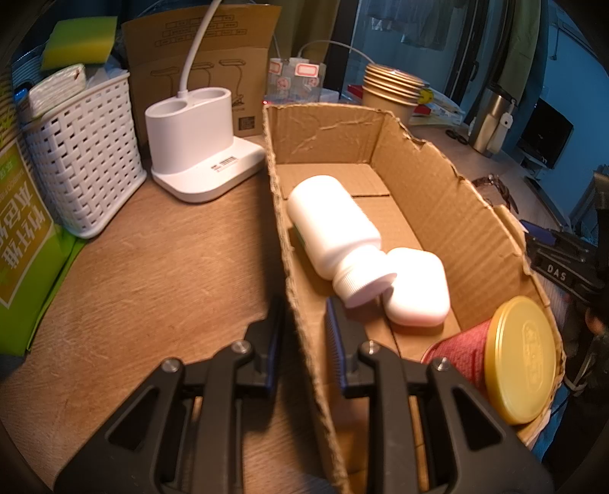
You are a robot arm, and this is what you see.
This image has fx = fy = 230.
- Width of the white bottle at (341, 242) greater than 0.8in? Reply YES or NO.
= YES.
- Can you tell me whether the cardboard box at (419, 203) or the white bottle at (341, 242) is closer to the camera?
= white bottle
